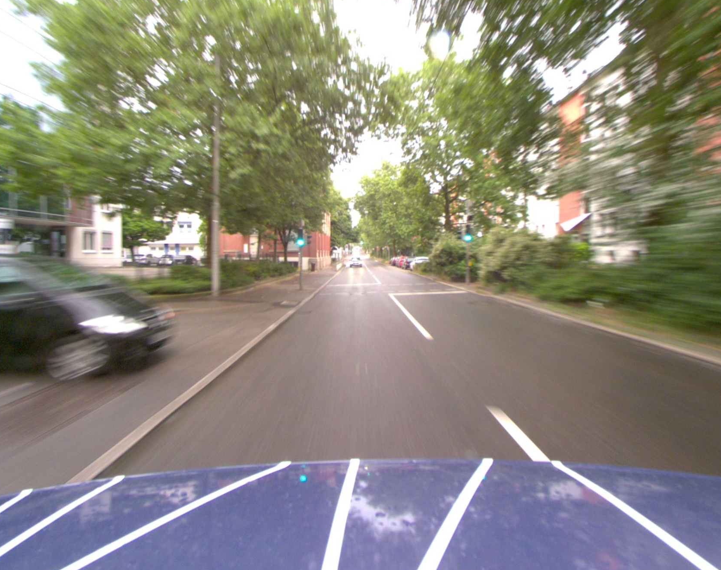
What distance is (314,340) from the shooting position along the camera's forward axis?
8276 mm

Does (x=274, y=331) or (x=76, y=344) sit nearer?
(x=76, y=344)

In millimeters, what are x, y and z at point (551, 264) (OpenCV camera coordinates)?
(6161, -667, 12780)

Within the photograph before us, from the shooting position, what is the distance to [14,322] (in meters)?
4.74

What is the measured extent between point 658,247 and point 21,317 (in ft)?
31.6

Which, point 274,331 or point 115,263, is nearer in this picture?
point 274,331

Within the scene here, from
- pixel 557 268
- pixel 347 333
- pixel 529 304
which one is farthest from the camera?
pixel 557 268

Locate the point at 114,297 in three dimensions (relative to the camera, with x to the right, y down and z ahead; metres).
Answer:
(-3.87, 0.19, 6.14)

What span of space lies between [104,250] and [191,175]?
23528mm

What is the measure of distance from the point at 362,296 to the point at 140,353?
11.9 meters

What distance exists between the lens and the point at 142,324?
5.57 m

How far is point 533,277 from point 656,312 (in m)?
4.76

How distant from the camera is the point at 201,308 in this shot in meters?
12.4

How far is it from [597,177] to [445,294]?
8946mm

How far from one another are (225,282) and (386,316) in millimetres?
8043

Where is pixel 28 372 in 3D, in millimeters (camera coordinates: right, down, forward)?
(-4026, 1051, 4780)

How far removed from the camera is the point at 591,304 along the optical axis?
9164 mm

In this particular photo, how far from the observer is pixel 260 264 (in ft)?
89.8

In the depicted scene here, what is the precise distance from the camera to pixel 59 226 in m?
27.5

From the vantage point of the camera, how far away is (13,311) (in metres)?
5.50

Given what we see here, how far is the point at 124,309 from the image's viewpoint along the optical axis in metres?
5.76

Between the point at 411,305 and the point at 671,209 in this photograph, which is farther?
the point at 411,305

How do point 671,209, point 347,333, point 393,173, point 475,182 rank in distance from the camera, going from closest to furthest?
point 671,209 → point 347,333 → point 475,182 → point 393,173
